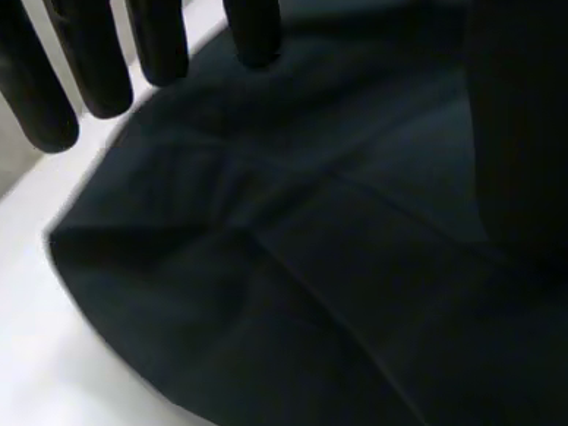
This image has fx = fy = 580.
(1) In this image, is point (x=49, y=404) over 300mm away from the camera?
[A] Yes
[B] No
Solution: [B] No
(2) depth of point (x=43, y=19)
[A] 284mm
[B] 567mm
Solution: [B] 567mm
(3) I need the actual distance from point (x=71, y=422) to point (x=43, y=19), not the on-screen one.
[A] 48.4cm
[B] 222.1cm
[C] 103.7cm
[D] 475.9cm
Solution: [A] 48.4cm
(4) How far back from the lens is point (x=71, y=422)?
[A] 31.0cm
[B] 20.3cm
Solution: [B] 20.3cm
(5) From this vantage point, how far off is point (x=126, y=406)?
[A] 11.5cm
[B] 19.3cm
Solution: [B] 19.3cm
